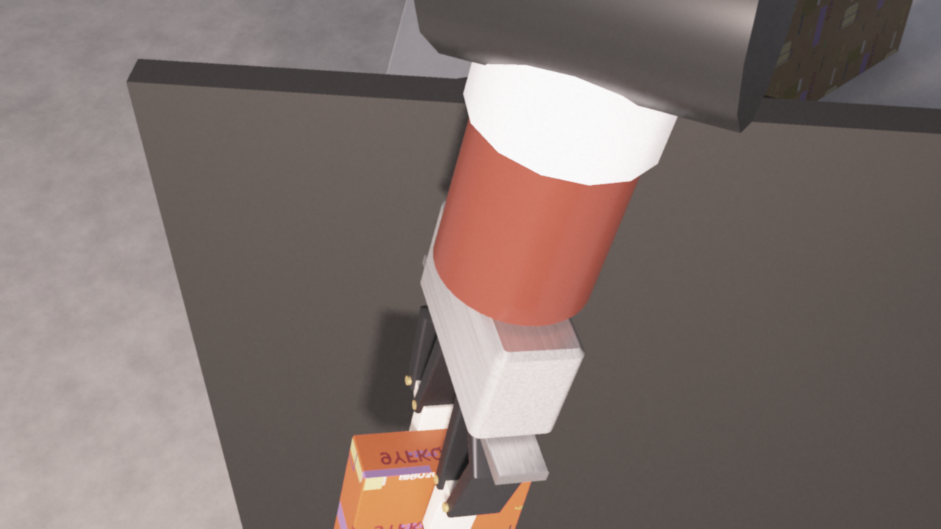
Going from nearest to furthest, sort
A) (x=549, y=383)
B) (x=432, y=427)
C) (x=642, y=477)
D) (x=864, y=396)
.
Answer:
(x=549, y=383)
(x=432, y=427)
(x=864, y=396)
(x=642, y=477)

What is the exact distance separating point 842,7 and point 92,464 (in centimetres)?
120.0

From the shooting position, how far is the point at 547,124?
1.290ft

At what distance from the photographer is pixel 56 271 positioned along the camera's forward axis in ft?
6.649

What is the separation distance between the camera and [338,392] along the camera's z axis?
779 mm

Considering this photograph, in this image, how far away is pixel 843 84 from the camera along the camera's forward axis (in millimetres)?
1325

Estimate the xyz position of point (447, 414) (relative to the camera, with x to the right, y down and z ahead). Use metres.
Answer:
(-0.011, 0.071, 0.574)

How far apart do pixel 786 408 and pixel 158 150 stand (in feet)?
1.318

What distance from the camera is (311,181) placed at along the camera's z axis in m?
0.650

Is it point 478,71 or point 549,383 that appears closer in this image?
point 478,71

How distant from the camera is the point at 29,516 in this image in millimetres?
1690

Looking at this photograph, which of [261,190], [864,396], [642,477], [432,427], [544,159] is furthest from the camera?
[642,477]

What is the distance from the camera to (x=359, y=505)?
0.559 m

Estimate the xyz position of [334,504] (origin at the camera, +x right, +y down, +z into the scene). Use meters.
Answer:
(-0.098, 0.174, 0.874)

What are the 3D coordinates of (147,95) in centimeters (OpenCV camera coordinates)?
(-16.6, -8.7, 62.0)

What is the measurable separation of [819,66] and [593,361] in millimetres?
663

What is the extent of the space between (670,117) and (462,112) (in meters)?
0.213

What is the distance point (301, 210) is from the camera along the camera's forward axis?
66.6cm

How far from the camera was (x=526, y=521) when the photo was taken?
862 mm

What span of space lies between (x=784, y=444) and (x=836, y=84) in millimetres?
660

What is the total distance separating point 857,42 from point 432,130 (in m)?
0.819

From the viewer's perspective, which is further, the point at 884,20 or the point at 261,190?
the point at 884,20

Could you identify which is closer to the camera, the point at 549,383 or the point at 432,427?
the point at 549,383
